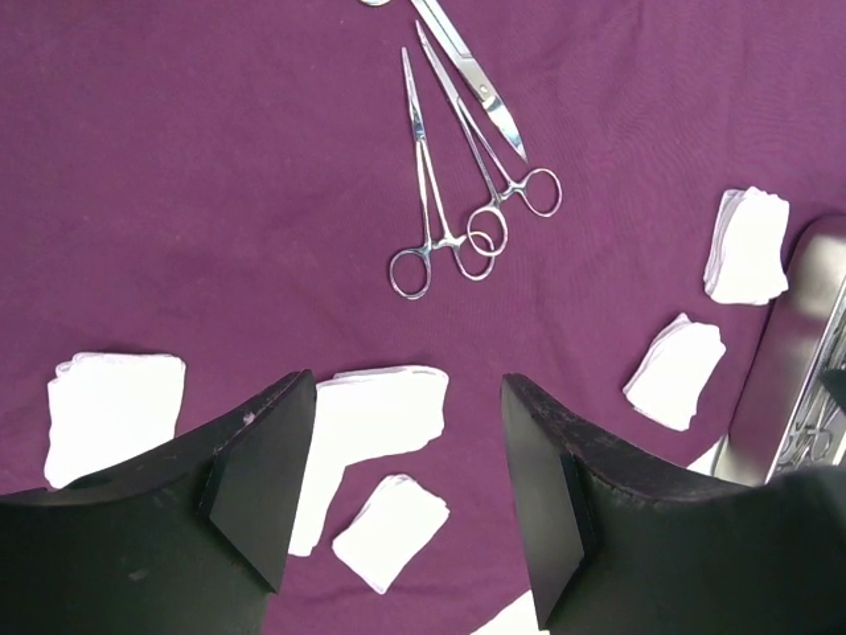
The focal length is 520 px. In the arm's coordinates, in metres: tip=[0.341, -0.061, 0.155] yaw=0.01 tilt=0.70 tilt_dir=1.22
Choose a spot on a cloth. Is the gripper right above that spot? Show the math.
Cloth: pixel (401, 516)
Going straight down, the gripper lands at: (342, 296)
Error right in the image ≈ 0.031 m
Error up in the image ≈ -0.144 m
Image right, in the arm's axes = (cos(yaw), sin(yaw)) = (cos(0.01), sin(0.01)) = (1.000, 0.010)
Image up, in the arm's axes = (-sin(yaw), cos(yaw)) = (-0.010, 1.000)
Move = error right * image right + error up * image up = 0.031 * (1.000, 0.010) + (-0.144) * (-0.010, 1.000) = (0.032, -0.144) m
Goal = tip + move = (0.341, -0.061) + (0.032, -0.144) = (0.373, -0.205) m
Distance to move = sqrt(0.032^2 + (-0.144)^2) = 0.148 m
Lined up (within 0.02 m)? 0.148 >= 0.02, so no
